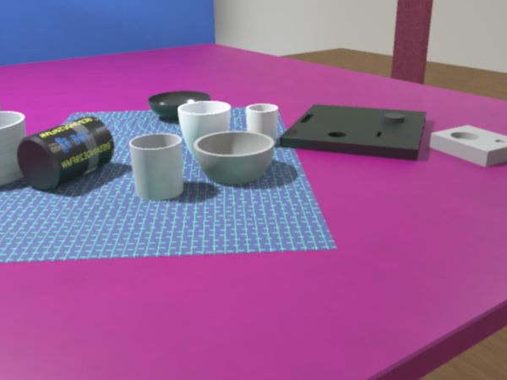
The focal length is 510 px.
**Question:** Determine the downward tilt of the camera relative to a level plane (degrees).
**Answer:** 24 degrees

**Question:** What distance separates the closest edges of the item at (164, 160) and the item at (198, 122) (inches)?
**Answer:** 3.3 inches

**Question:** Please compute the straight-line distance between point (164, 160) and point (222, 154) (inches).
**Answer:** 5.6 inches

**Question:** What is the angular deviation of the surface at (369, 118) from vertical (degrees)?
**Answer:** 90 degrees

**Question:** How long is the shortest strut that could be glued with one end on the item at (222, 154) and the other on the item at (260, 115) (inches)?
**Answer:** 2.2 inches

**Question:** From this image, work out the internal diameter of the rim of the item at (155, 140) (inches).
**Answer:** 2.4 inches

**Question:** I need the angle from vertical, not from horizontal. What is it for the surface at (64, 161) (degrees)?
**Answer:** 8 degrees

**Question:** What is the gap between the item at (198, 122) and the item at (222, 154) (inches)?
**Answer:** 0.4 inches

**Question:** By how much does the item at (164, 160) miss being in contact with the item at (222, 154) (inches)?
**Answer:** 1.0 inches

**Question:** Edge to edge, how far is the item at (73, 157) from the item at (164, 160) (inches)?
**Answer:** 2.8 inches

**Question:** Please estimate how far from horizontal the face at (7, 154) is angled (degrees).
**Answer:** 84 degrees

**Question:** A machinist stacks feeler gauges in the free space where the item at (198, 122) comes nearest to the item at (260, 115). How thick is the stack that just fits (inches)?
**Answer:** 1.2 inches

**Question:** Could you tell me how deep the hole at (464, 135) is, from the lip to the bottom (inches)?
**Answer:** 0.4 inches

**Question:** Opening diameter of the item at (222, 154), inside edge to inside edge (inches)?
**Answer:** 3.9 inches

